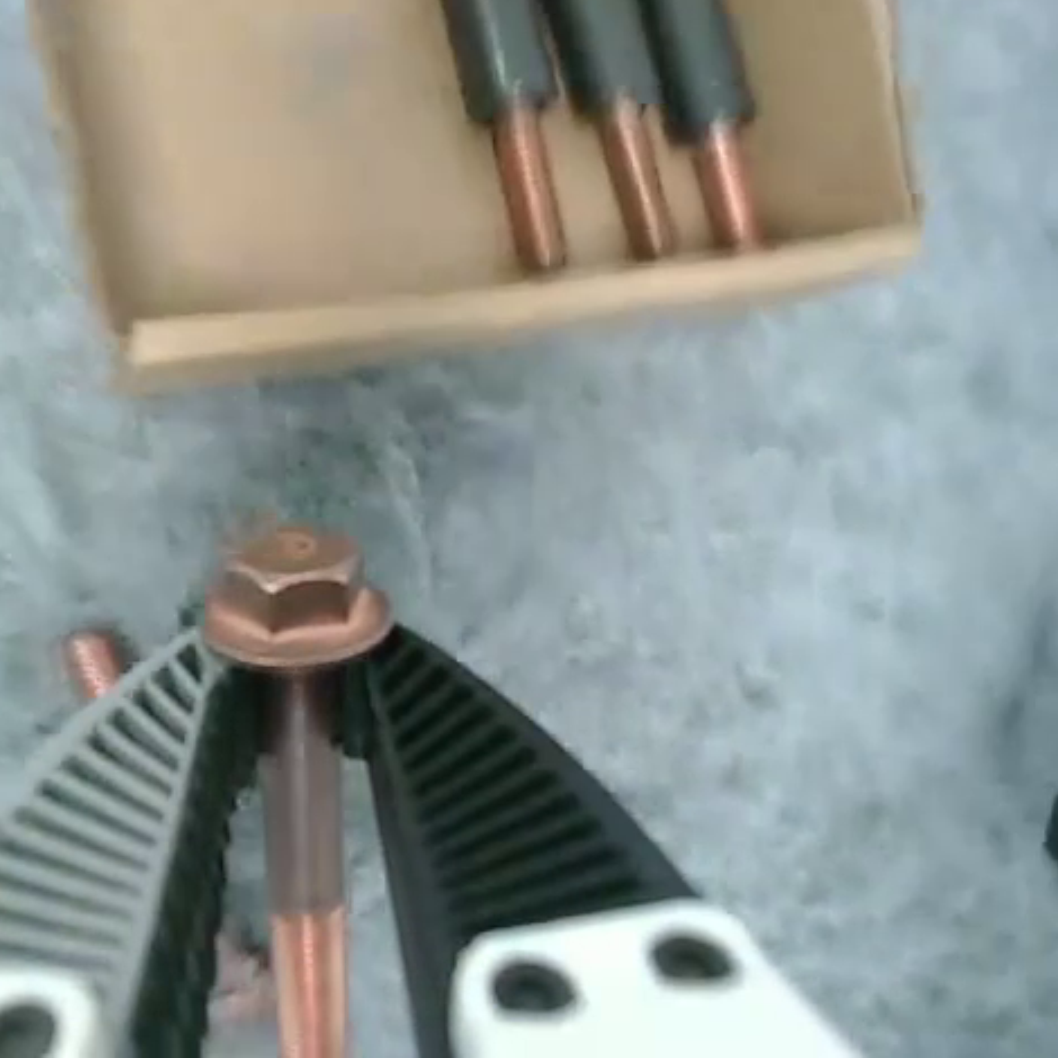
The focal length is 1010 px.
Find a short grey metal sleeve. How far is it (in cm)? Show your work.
Location: (491, 12)
Opposite edges: (453, 52), (544, 34)
Size in pixels = sqrt((544 - 453)^2 + (52 - 34)^2) = 93 px
True size: about 1.8 cm
Distance from the camera = focal length * true size / size in pixels = 1010 * 1.8 / 93 = 19.5 cm
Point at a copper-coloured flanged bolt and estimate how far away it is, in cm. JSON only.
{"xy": [291, 608], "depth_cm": 11.0}
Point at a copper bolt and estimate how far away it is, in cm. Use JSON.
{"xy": [523, 158], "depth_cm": 19.6}
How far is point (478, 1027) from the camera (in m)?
0.070
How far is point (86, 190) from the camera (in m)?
0.180
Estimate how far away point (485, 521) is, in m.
0.186
